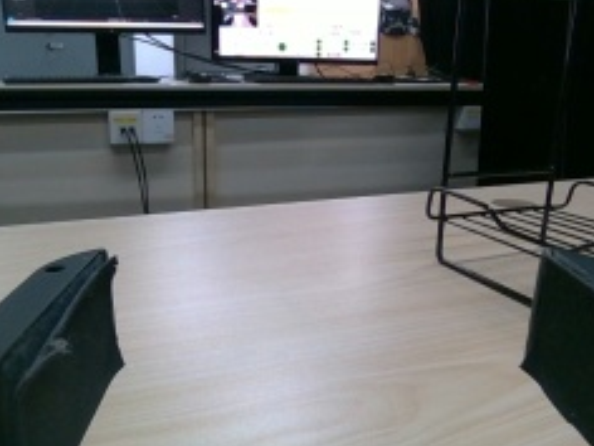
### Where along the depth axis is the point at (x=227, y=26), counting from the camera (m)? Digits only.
1.293

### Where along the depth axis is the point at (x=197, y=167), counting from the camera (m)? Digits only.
1.366

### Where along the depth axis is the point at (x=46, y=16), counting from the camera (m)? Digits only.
1.192

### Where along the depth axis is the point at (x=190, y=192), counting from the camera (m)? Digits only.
1.375

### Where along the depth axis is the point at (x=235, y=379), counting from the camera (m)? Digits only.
0.246

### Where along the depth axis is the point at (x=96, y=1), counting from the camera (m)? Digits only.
1.212

